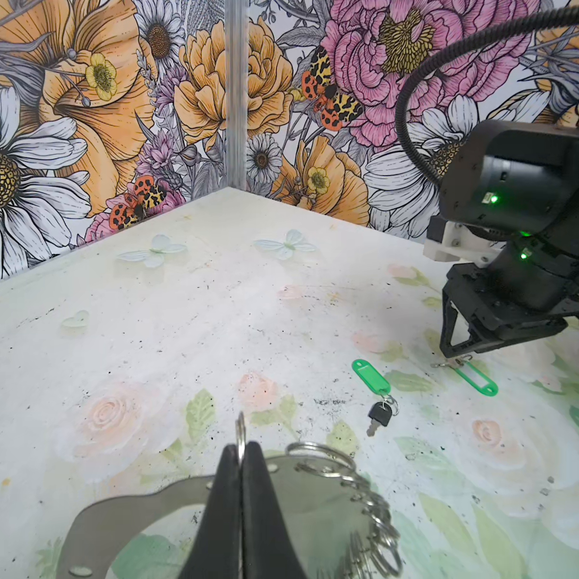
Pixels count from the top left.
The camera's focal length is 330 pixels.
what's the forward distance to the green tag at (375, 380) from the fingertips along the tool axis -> 21.0 cm
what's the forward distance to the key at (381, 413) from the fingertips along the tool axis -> 17.0 cm
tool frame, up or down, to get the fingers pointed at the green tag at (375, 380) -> Down
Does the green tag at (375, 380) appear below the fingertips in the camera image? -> No
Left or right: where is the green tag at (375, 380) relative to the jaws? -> Right
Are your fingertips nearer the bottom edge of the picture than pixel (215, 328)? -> Yes
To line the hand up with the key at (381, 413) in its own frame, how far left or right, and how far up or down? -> 13.6 cm to the right and 16.9 cm down
